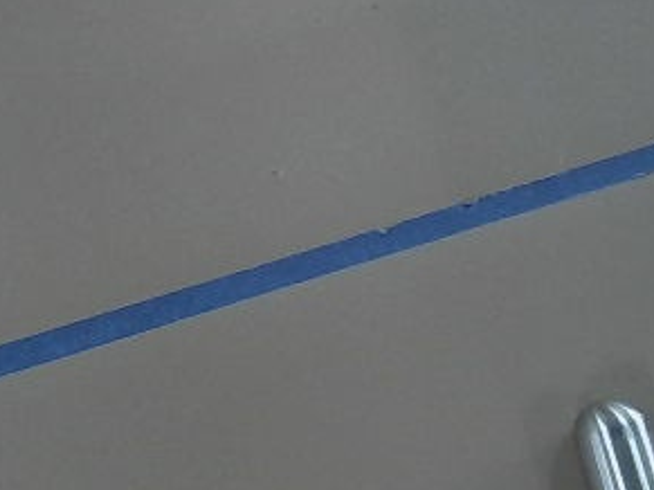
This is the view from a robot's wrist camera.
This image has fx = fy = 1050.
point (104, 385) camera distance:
33.7 centimetres
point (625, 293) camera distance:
36.4 centimetres
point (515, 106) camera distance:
37.3 centimetres
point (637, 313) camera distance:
36.3 centimetres
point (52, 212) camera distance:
34.5 centimetres
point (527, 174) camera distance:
36.8 centimetres
